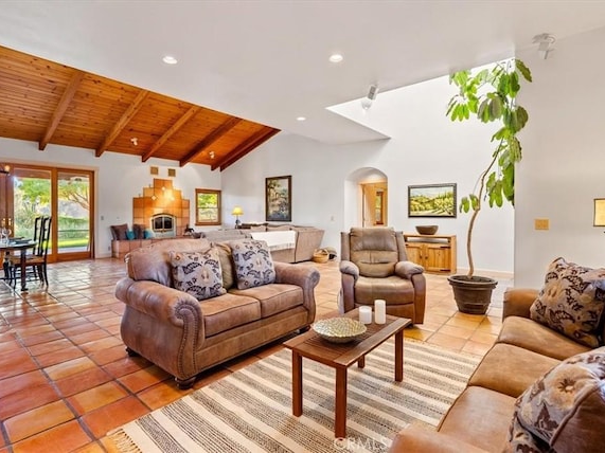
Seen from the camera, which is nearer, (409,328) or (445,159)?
(409,328)

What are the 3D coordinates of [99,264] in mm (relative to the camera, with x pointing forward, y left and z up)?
(7531, 4732, -874)

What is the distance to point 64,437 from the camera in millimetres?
1779

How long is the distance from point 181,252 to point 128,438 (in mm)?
1380

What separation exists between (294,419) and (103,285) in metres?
4.76

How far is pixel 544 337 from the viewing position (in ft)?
6.18

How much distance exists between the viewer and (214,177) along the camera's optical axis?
1125cm

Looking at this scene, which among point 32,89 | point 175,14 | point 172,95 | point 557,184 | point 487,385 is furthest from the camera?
point 32,89

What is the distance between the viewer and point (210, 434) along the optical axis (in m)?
1.79

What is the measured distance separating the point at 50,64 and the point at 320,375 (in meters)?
6.59

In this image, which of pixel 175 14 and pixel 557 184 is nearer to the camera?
pixel 175 14

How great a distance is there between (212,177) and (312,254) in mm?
5205

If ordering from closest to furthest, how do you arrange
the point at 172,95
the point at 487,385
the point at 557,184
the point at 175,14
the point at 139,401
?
the point at 487,385 < the point at 139,401 < the point at 175,14 < the point at 557,184 < the point at 172,95

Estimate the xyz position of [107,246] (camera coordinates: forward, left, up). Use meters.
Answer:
(8.66, 5.21, -0.52)

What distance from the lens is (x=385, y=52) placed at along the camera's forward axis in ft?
10.7

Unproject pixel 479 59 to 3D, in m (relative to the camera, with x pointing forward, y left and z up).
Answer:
(3.41, -1.87, 1.76)

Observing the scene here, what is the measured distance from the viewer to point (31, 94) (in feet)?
19.9

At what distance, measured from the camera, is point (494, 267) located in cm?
604

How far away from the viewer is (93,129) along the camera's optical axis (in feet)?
24.8

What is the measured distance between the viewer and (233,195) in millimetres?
10933

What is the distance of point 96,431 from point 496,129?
6812 mm

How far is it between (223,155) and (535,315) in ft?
32.5

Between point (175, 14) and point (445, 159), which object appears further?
point (445, 159)
